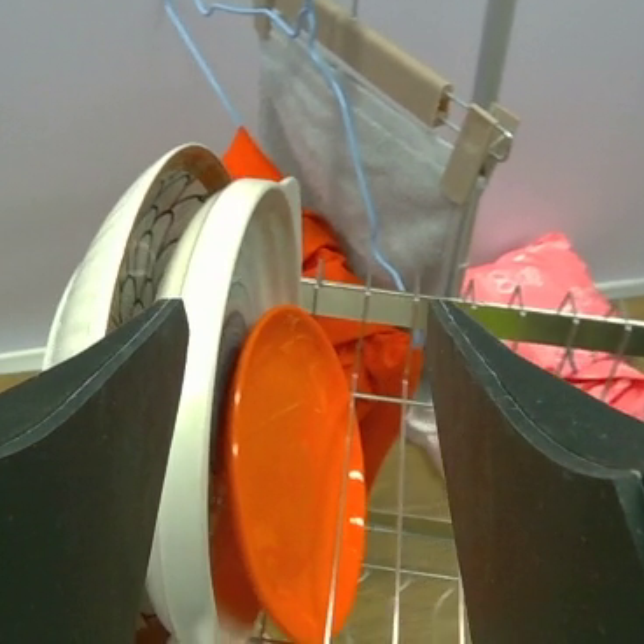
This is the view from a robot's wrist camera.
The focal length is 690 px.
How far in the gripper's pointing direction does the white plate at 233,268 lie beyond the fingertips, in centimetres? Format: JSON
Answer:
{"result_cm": 5}
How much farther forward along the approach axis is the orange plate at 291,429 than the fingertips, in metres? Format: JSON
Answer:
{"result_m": 0.06}
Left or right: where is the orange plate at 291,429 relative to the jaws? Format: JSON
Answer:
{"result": "left"}
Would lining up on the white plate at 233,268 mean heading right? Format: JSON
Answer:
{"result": false}
